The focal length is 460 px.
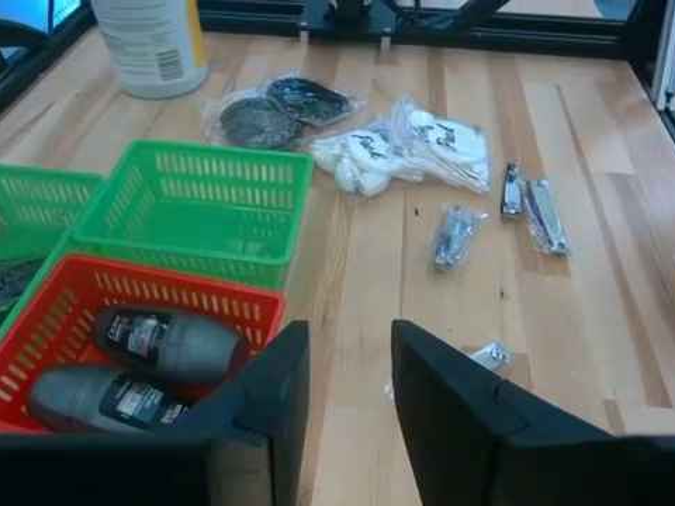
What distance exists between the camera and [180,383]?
0.874 ft

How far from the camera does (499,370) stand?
31.1cm

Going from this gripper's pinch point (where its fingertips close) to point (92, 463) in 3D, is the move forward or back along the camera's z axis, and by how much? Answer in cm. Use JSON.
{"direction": "back", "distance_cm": 7.6}

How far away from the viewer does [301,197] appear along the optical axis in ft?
1.095

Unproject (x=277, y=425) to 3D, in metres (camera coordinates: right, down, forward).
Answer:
(-0.008, 0.023, 0.060)

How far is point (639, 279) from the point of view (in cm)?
36.7

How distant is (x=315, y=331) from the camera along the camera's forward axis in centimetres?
32.7

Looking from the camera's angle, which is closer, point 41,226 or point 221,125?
point 41,226

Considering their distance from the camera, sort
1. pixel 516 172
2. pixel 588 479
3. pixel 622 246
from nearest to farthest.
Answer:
pixel 588 479 < pixel 622 246 < pixel 516 172

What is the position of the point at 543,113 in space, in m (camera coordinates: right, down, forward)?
(0.226, -0.154, 0.511)

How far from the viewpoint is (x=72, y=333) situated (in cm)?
29.5

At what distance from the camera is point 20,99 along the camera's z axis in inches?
19.80

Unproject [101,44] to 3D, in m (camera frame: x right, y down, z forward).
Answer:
(-0.314, -0.278, 0.589)

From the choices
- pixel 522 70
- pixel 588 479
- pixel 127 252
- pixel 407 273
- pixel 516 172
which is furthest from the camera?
pixel 522 70

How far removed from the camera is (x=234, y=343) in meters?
0.271

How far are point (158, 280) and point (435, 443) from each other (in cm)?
24.7

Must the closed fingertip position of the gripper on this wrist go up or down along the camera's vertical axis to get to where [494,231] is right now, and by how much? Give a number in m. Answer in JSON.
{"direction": "up", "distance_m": 0.039}

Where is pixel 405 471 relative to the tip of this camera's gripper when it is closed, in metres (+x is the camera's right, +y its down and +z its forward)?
(0.035, 0.109, 0.158)

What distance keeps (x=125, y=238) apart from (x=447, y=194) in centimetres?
28.1

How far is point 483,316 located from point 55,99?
1.682 ft

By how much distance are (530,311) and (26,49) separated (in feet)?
2.123

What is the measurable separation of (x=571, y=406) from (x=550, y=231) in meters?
0.150

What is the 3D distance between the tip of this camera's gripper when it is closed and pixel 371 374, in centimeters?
20.7

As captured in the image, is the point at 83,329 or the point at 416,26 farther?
the point at 416,26

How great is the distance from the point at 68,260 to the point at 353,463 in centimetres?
22.1

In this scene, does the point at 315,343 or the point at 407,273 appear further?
the point at 407,273

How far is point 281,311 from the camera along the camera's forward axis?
27.0cm
